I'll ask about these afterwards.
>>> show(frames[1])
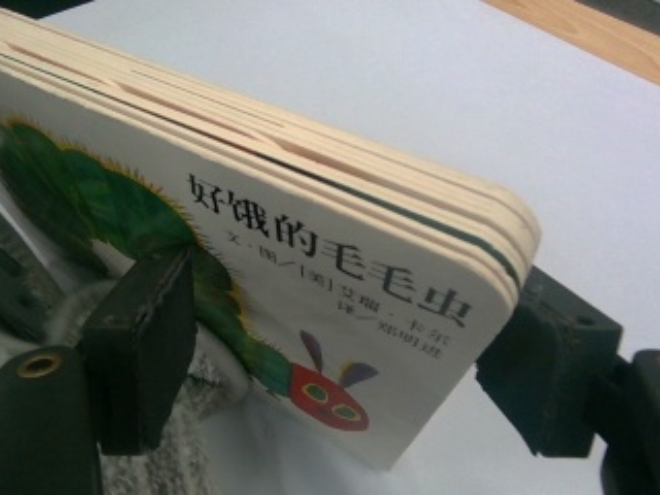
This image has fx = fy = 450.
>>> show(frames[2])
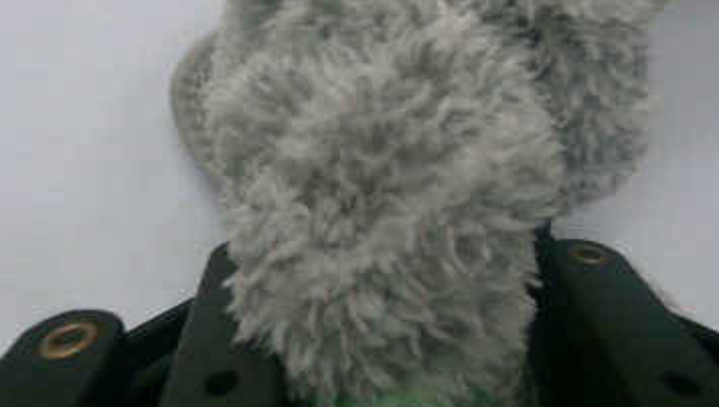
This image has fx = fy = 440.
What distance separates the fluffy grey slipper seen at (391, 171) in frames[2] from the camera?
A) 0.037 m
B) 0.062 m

B

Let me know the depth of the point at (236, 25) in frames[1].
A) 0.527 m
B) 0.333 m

B

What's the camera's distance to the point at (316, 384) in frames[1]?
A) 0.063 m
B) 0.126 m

B

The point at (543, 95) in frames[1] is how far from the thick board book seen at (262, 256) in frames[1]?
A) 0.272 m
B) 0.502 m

A

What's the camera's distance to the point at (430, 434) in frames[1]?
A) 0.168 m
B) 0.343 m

A

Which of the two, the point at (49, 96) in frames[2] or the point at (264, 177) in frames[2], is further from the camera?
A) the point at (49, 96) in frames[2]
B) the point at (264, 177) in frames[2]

A

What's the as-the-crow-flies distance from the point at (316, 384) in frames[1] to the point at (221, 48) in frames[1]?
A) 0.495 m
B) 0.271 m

B

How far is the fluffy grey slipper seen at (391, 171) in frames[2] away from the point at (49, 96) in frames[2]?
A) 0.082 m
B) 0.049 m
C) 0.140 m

C

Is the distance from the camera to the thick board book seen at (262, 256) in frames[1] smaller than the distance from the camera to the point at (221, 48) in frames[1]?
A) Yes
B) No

A

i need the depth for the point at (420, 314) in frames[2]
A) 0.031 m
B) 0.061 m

B

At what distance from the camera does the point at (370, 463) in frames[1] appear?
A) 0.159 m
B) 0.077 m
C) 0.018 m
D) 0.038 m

A

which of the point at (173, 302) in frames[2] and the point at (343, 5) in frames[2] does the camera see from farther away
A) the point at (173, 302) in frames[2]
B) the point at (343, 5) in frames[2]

A

